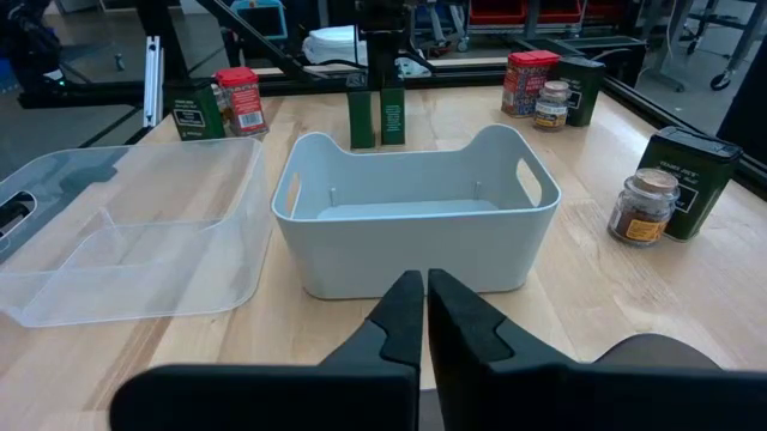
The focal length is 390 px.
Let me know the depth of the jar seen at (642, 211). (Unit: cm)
about 31.1 cm

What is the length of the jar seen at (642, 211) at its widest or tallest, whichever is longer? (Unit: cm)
about 6.5 cm

